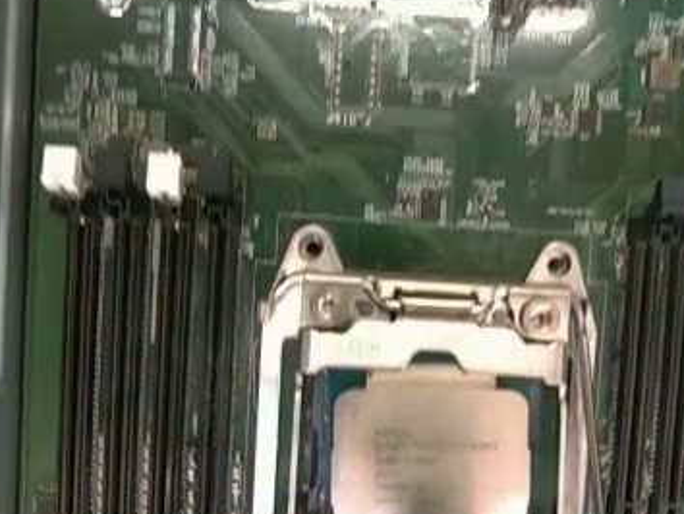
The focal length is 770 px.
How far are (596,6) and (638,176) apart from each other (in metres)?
0.04

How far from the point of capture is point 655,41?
0.17 metres

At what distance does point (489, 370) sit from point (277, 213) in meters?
0.06

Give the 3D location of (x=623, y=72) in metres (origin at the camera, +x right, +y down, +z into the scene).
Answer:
(0.064, -0.042, 0.173)

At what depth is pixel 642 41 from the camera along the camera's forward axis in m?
0.17

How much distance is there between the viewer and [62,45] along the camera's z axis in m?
0.17

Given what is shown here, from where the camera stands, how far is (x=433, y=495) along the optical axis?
0.16 m

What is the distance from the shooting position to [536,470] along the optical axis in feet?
0.55

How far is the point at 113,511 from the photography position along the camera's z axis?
0.17 metres

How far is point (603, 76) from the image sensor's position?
0.567ft

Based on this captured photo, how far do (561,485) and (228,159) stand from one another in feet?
0.34

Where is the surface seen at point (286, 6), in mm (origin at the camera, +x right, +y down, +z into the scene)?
(-12, -55, 174)

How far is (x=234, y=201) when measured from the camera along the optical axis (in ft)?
0.56

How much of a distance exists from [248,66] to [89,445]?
0.299 ft

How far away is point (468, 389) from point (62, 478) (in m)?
0.09

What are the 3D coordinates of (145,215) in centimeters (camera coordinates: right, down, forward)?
(-4.2, -0.9, 16.8)

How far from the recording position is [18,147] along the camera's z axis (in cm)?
17.2

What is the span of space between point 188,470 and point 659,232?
0.12 meters
